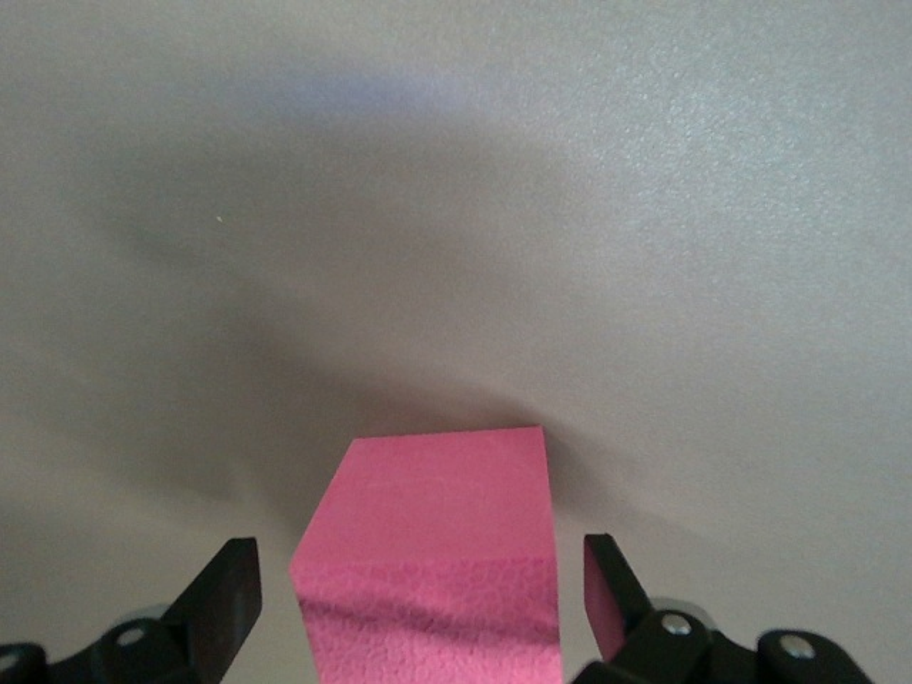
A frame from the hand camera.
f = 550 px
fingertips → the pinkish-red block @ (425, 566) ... 4.8 cm
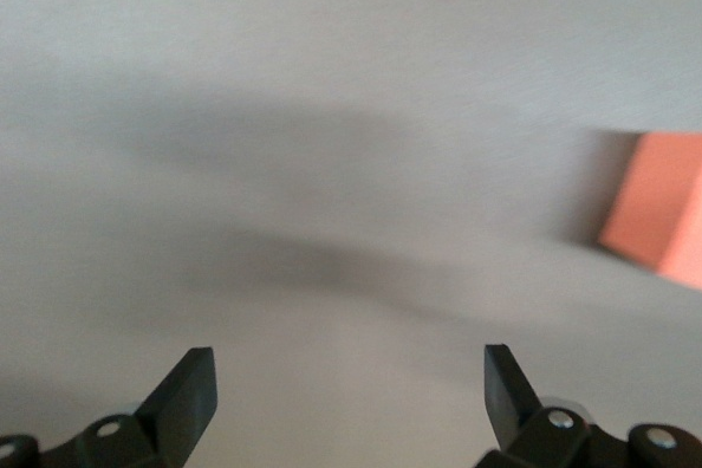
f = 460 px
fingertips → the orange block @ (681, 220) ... 13.9 cm
